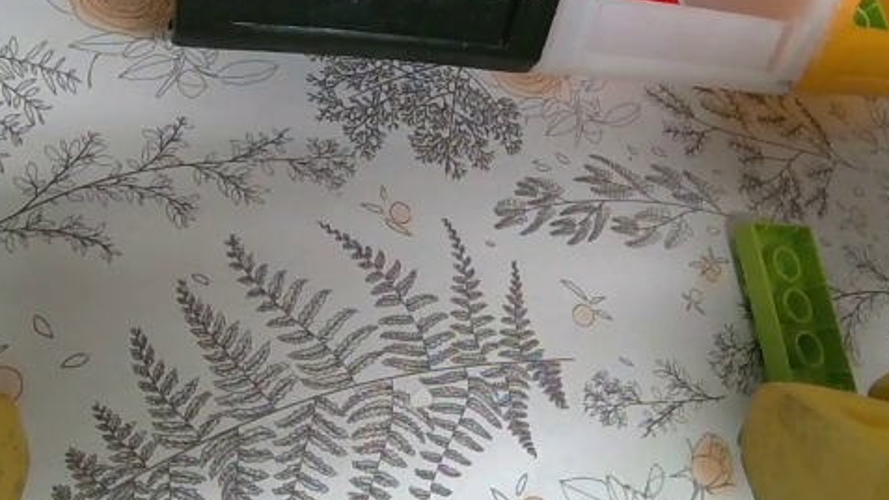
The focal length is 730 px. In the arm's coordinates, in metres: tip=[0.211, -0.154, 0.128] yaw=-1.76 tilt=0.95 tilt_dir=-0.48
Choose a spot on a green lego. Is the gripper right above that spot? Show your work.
Green lego: pixel (793, 301)
Where the gripper would land: (217, 461)
Gap right in the image ≈ 0.212 m
Gap up in the image ≈ 0.057 m
Image right, in the arm's axes = (cos(yaw), sin(yaw)) = (cos(-1.76), sin(-1.76)) = (-0.188, -0.982)
Image up, in the arm's axes = (-sin(yaw), cos(yaw)) = (0.982, -0.188)
Move = gap right × image right + gap up × image up = 0.212 × (-0.188, -0.982) + 0.057 × (0.982, -0.188) = (0.016, -0.219) m
Goal = tip + move = (0.211, -0.154) + (0.016, -0.219) = (0.227, -0.373) m
Distance to move = √(0.016² + (-0.219)²) = 0.220 m
Lined up (within 0.02 m)? 0.220 ≥ 0.02, so no
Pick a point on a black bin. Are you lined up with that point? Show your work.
Black bin: pixel (327, 15)
Where the gripper would land: (217, 461)
Gap right in the image ≈ 0.016 m
Gap up in the image ≈ 0.121 m
Image right, in the arm's axes = (cos(yaw), sin(yaw)) = (cos(-1.76), sin(-1.76)) = (-0.188, -0.982)
Image up, in the arm's axes = (-sin(yaw), cos(yaw)) = (0.982, -0.188)
Move = gap right × image right + gap up × image up = 0.016 × (-0.188, -0.982) + 0.121 × (0.982, -0.188) = (0.116, -0.038) m
Goal = tip + move = (0.211, -0.154) + (0.116, -0.038) = (0.327, -0.192) m
Distance to move = √(0.116² + (-0.038)²) = 0.122 m
Lined up (within 0.02 m)? 0.122 ≥ 0.02, so no
